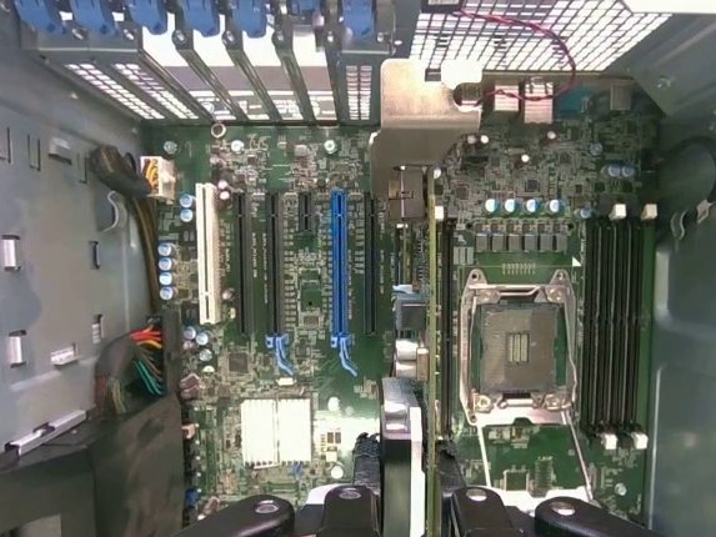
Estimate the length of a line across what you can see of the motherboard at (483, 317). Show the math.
Actual span ≈ 30.3 cm
Opposite edges: (184, 333), (649, 309)
Span in the image = √((649 - 184)² + (333 - 309)²) = 466 px
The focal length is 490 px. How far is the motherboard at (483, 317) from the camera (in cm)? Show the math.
Depth = focal length · actual span / span in the image = 490 · 30.3 / 466 = 31.9 cm
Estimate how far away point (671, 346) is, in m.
0.308
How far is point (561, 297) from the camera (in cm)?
31.6
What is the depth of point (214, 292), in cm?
30.3
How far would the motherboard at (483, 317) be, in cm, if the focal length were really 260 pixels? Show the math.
Depth = focal length · actual span / span in the image = 260 · 30.3 / 466 = 16.9 cm
